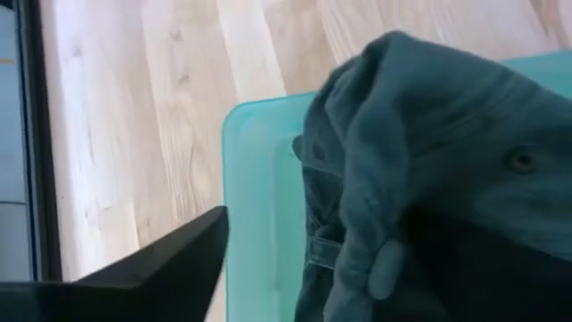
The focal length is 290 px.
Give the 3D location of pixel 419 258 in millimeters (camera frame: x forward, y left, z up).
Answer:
(99, -45, -32)

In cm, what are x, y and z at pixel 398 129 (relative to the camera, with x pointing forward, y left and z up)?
(8.5, -3.2, 1.0)

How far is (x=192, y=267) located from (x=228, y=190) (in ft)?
0.621

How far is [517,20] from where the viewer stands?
0.201 metres

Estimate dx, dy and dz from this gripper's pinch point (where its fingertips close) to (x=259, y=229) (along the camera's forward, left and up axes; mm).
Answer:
(139, 35, -37)

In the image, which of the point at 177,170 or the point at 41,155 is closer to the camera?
the point at 177,170

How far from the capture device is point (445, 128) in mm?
87

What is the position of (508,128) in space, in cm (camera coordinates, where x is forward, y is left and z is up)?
(8.3, -6.3, 1.0)

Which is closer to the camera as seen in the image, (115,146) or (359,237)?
(359,237)

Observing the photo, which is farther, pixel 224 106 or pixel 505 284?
pixel 224 106

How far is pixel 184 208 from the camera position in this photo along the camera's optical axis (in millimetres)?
277

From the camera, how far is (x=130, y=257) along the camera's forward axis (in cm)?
6.8

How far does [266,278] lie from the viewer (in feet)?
0.794

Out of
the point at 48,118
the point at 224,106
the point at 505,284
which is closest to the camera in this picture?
the point at 505,284

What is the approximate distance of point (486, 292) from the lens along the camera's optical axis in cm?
7.0

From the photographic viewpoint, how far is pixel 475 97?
0.082 meters

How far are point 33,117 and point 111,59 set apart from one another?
0.122 meters

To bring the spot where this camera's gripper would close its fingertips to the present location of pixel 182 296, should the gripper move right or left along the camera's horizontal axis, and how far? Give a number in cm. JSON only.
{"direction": "left", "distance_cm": 3.6}

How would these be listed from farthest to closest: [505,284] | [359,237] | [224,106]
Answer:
[224,106]
[359,237]
[505,284]

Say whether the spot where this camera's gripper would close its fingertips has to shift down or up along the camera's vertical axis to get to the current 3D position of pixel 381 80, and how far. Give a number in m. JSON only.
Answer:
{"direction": "up", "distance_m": 0.044}

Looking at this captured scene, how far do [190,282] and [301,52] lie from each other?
0.734 feet

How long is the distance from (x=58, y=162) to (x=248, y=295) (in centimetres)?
28.3

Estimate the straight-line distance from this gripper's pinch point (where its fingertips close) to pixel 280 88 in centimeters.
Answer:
17.2

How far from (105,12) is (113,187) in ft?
0.699

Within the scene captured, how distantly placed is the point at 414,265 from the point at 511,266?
0.116 ft

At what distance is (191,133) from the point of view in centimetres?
28.4

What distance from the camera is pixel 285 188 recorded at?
0.804 ft
